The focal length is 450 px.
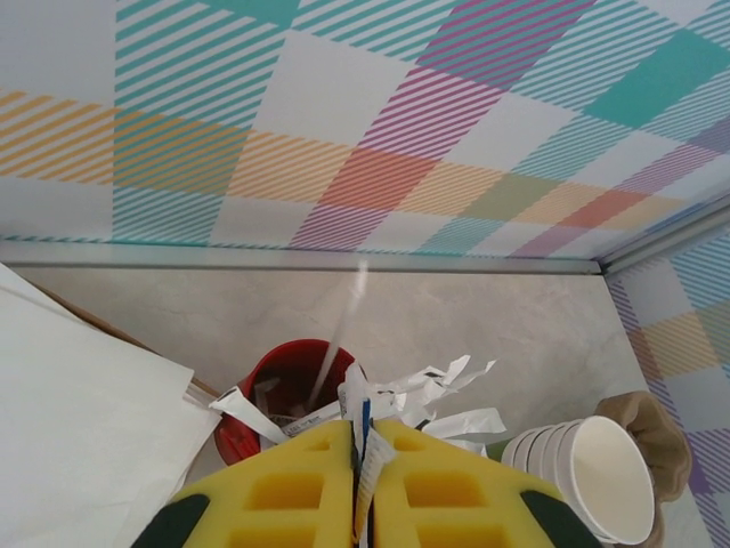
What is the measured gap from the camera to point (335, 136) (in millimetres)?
351

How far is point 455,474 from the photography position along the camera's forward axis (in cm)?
6.9

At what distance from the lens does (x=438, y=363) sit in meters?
0.522

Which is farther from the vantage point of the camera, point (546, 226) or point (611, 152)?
point (546, 226)

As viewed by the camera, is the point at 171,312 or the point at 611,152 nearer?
the point at 171,312

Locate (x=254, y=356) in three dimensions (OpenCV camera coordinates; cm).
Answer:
(-9.9, 7.7, 42.7)

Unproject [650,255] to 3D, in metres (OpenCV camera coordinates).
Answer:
(0.480, -0.033, 0.729)

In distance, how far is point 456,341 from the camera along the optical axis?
0.548 meters

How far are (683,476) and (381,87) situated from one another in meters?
0.539

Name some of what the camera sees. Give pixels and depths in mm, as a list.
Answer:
- red cup (284, 383): 389 mm

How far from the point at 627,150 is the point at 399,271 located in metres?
0.280

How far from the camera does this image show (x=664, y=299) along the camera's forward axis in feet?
2.415

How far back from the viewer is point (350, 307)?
49.4cm

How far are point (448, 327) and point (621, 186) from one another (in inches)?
10.58

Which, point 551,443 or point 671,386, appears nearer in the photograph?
point 551,443

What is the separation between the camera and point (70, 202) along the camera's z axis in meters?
0.359

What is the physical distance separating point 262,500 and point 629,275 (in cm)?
87.1

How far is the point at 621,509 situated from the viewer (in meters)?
0.348
